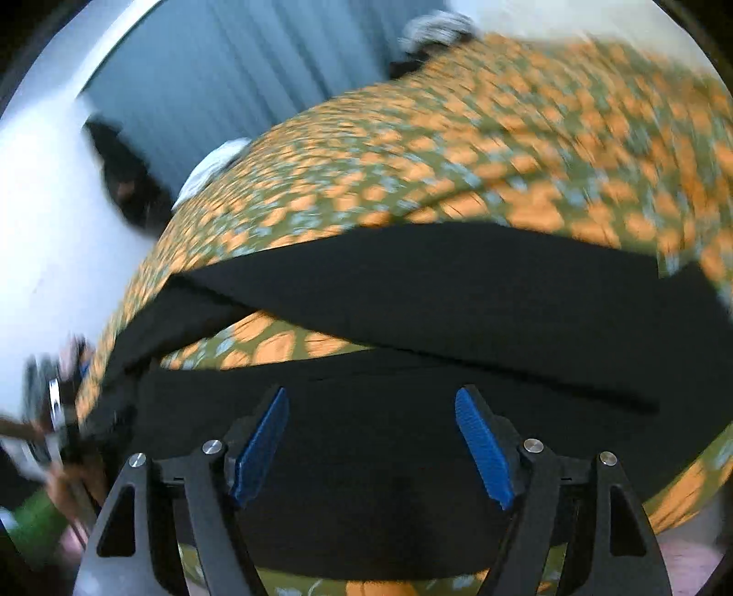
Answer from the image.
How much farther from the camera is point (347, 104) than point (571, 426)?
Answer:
907 mm
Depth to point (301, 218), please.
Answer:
392 mm
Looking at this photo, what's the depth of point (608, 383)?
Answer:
117 mm
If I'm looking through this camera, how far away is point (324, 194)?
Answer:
407 mm
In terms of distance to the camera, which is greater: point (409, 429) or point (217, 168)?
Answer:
point (217, 168)
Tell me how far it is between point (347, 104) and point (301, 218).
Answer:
1033 mm
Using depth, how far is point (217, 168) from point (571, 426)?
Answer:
1477 mm
